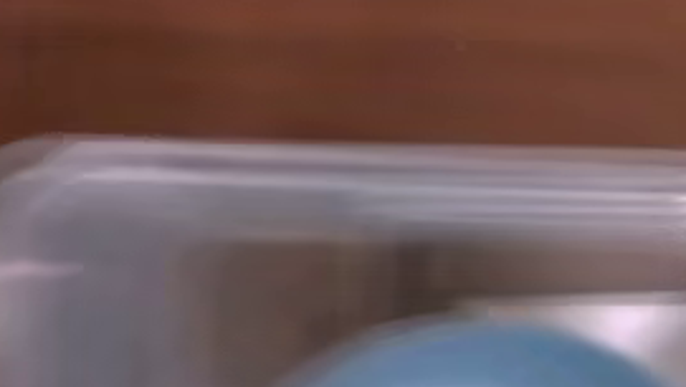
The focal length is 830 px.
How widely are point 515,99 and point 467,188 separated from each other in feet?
0.140

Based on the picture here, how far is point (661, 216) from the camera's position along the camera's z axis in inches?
13.20

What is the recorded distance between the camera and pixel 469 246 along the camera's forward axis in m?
0.340

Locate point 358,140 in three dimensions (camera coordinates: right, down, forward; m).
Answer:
(0.008, -0.022, 0.348)

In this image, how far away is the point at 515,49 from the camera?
0.346 metres

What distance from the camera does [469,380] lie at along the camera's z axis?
293 mm

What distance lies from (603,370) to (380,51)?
0.160 m

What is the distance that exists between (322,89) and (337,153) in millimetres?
27

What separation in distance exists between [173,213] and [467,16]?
145 millimetres

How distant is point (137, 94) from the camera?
35.6cm

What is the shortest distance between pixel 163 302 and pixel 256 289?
1.48 inches

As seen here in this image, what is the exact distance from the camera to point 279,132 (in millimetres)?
350

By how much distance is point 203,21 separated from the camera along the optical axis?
1.168 feet

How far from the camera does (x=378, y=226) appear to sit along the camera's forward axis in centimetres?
34.4

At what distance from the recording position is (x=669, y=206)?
1.100 feet

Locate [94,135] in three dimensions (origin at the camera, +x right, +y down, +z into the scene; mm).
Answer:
(-97, -22, 355)

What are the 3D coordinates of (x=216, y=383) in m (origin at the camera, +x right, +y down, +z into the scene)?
(-0.050, 0.078, 0.343)

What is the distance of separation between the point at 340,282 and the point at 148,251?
7.8 centimetres
